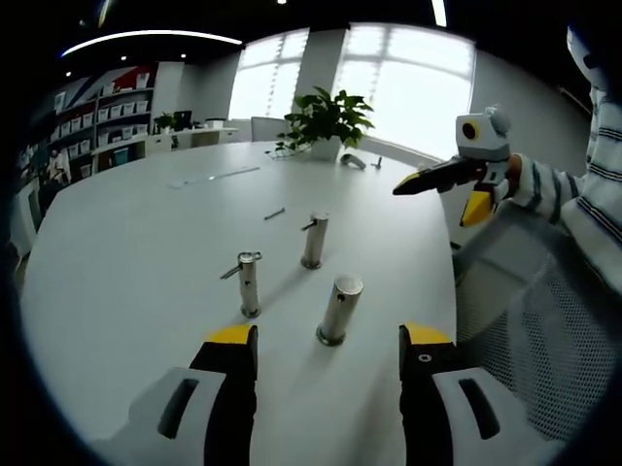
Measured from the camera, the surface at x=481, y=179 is 181mm away.
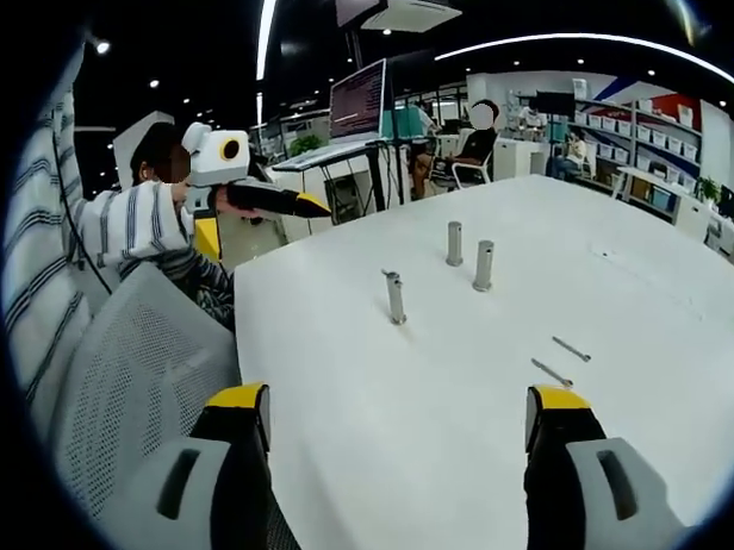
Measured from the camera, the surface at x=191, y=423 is 169mm away.
